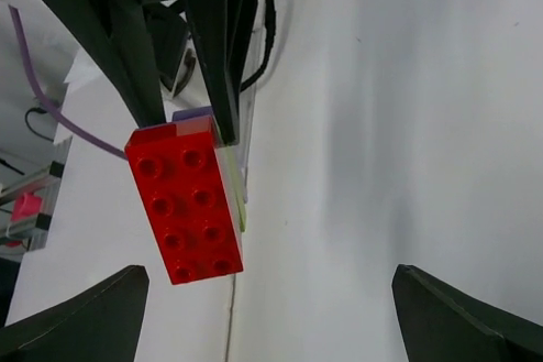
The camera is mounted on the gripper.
Question: Can you estimate how long the red lego is? I need it in centimetres.
Answer: 6.4 centimeters

Question: How wide is the red lego, so I know how far to open the claw? I need it in centimetres.
Answer: 3.3 centimeters

